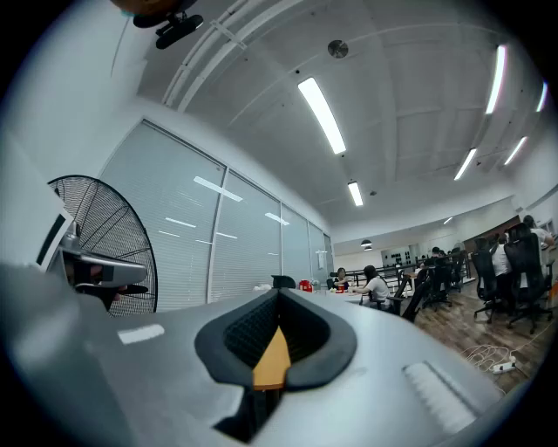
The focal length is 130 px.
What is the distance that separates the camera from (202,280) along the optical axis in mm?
1034

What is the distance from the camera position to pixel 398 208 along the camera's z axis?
11.841 feet

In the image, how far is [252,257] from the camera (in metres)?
1.568

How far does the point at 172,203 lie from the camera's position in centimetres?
95.8

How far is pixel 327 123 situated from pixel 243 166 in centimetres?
130.7

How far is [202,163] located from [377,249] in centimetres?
738.4

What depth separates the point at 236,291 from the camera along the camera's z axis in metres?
1.275

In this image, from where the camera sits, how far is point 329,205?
477.4 cm

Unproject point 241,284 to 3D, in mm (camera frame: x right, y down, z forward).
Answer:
(-403, 659, 1353)

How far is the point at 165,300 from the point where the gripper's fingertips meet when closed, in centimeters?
119.0

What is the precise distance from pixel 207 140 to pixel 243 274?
1691mm

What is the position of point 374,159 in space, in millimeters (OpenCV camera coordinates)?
(2562, -1734, 2877)

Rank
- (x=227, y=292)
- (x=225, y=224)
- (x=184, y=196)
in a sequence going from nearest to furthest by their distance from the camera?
(x=184, y=196) < (x=227, y=292) < (x=225, y=224)

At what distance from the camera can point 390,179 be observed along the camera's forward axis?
3479 millimetres

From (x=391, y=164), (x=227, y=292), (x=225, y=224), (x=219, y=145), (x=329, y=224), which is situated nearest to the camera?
(x=227, y=292)

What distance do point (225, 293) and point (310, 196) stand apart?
339.9 centimetres

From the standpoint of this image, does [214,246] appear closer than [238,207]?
Yes

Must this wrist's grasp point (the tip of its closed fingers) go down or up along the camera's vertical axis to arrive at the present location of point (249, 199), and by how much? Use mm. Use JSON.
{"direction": "up", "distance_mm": 388}

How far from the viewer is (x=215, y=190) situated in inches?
53.26

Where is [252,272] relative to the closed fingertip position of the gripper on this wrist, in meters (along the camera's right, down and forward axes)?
(-0.306, 0.527, 1.402)

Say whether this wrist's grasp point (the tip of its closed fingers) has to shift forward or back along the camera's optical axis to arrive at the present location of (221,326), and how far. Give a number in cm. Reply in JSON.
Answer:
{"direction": "back", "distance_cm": 5.2}

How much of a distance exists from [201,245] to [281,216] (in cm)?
144.0

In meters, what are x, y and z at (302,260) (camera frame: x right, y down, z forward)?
(0.485, 0.728, 2.566)

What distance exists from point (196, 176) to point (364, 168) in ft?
13.154

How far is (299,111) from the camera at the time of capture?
6.345ft

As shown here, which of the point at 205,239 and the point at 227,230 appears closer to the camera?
the point at 205,239

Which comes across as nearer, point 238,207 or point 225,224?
point 225,224
